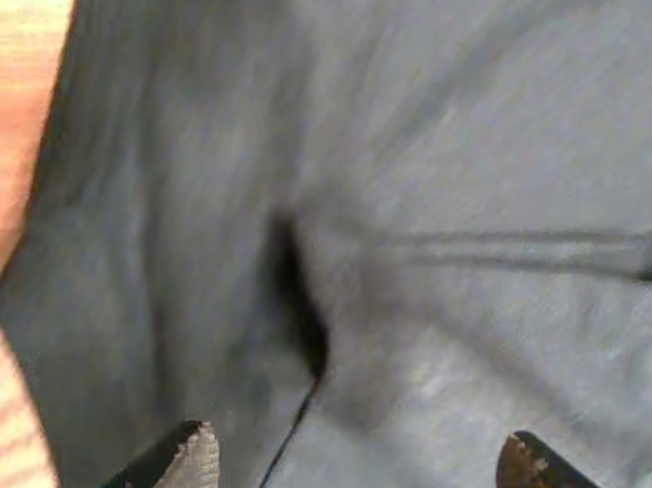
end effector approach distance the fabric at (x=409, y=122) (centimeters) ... 9.5
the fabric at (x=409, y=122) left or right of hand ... right
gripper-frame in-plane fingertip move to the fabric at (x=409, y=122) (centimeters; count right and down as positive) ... [1.4, -3.0]
